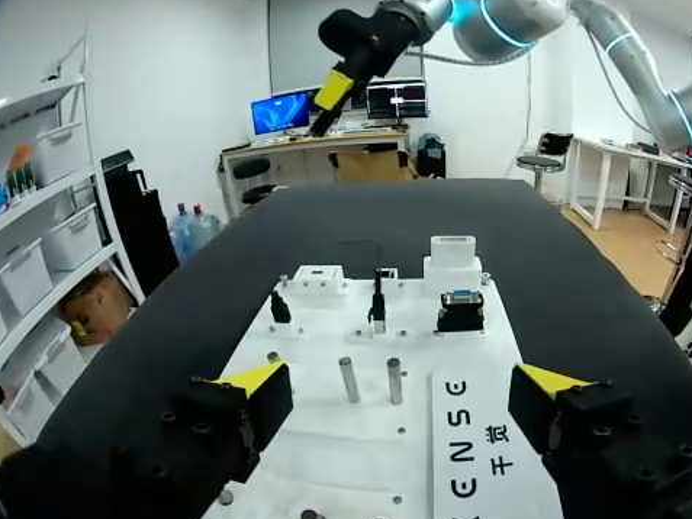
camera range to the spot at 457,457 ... 5.8 in.
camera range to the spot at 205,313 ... 13.4 in.
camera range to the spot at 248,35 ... 98.4 in.
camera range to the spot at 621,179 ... 82.5 in.
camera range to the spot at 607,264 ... 11.7 in.
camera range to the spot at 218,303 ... 14.0 in.
